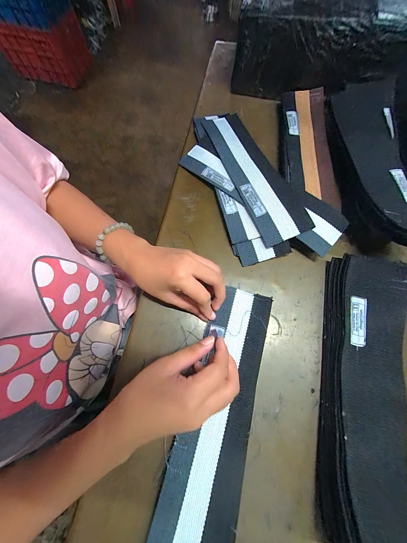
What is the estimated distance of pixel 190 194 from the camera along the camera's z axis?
329 millimetres

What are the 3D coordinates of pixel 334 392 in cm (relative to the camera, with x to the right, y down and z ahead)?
(15.5, 14.4, 23.2)

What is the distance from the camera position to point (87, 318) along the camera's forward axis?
256 millimetres

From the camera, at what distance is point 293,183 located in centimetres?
31.3

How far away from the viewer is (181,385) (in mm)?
175

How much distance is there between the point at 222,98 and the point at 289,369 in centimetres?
54.0

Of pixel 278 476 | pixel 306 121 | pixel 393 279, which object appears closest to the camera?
pixel 278 476

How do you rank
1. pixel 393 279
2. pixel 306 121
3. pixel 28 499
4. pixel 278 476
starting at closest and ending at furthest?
pixel 28 499 → pixel 278 476 → pixel 393 279 → pixel 306 121

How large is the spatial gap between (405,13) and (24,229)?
0.592 metres

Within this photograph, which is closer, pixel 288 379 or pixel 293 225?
pixel 288 379

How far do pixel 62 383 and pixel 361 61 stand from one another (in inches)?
25.38

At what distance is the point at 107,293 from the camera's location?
0.284 m

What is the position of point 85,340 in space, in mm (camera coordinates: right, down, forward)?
(-162, 94, 267)

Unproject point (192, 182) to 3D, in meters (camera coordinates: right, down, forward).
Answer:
(-0.020, -0.155, 0.338)

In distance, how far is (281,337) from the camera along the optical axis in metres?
0.261

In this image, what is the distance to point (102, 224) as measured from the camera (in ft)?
0.929

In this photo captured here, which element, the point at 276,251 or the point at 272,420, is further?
the point at 276,251

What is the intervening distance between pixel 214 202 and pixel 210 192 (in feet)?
0.064

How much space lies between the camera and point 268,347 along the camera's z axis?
0.255 m

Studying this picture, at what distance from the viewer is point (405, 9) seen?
29.4 cm

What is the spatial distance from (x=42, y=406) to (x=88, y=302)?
111 millimetres

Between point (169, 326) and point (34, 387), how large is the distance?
0.475 feet
